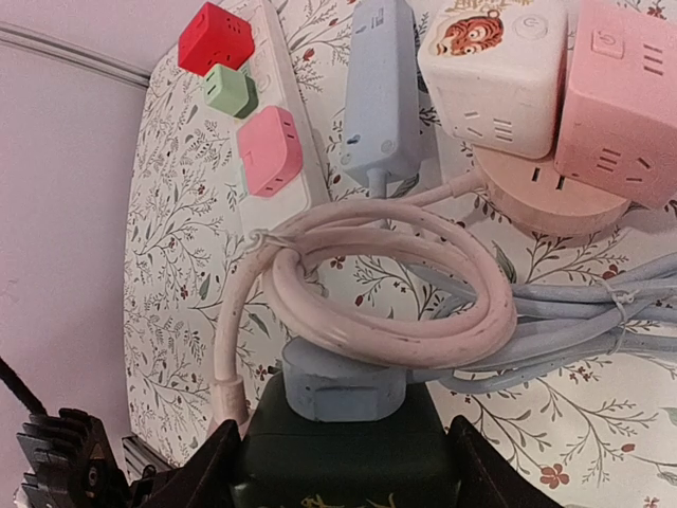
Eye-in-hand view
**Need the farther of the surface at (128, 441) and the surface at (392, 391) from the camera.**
I think the surface at (128, 441).

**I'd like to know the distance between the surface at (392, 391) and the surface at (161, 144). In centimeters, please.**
Just about 56 centimeters.

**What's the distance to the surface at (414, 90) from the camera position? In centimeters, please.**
21 centimeters.

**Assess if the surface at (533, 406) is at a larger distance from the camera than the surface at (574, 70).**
yes

